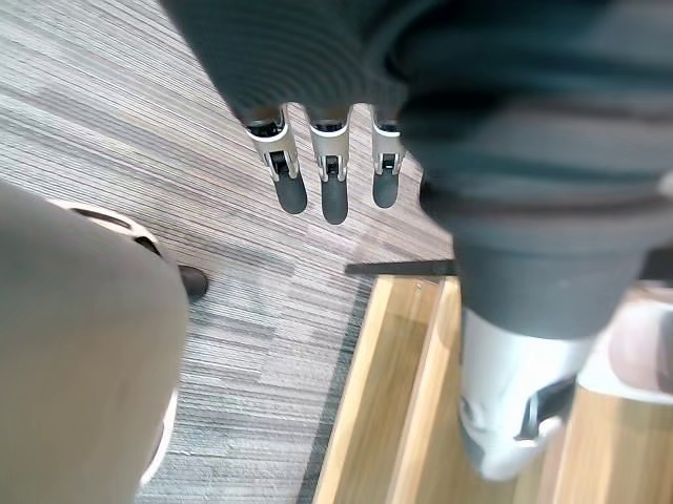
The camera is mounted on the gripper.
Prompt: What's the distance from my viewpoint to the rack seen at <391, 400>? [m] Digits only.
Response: 0.534

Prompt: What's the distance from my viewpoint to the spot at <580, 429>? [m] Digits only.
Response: 0.239

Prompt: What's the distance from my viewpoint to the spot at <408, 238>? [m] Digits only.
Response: 0.698

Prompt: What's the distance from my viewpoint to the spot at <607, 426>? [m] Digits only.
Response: 0.238

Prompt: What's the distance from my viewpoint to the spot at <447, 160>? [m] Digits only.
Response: 0.054

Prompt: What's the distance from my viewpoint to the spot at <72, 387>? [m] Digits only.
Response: 0.107

